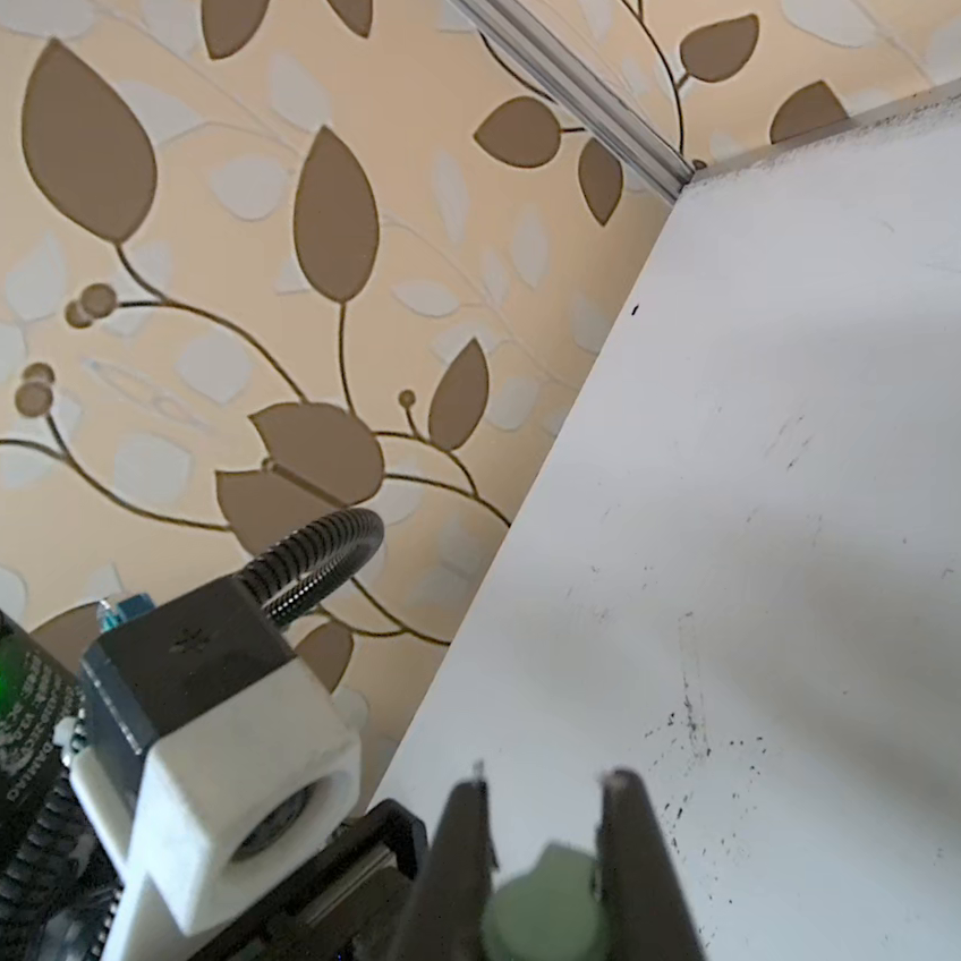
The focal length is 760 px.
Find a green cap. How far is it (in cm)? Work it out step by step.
Location: (547, 938)
Opposite edges: (482, 936), (604, 913)
Size in pixels = sqrt((604 - 482)^2 + (936 - 913)^2) = 124 px
Physical size ≈ 1.2 cm
Distance = focal length * physical size / size in pixels = 760 * 1.2 / 124 = 7.4 cm
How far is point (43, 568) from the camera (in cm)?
66.3
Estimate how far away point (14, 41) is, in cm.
62.9
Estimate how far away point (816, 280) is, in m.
0.55
